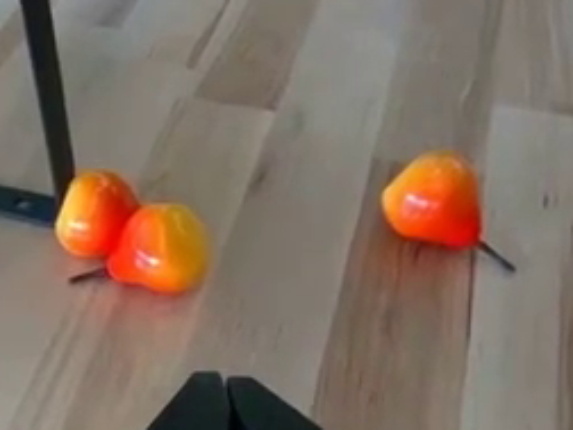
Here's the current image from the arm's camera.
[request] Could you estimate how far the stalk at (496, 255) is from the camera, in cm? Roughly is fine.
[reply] 28cm
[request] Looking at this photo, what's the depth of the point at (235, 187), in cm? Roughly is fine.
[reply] 30cm
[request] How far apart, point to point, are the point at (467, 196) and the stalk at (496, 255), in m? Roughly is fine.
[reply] 0.03m
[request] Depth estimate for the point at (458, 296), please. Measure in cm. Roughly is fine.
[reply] 26cm
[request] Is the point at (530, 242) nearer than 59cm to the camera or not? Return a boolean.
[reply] True
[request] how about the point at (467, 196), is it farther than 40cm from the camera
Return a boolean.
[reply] False
